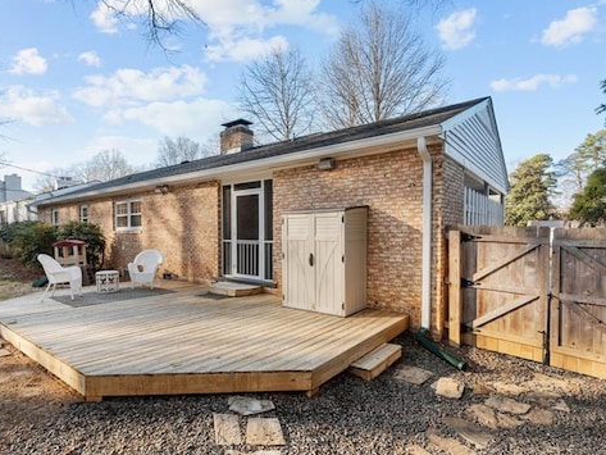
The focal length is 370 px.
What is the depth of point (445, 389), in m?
4.102
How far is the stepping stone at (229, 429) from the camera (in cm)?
313.7
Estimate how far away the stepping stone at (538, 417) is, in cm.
356.1
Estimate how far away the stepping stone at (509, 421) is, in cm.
346.1
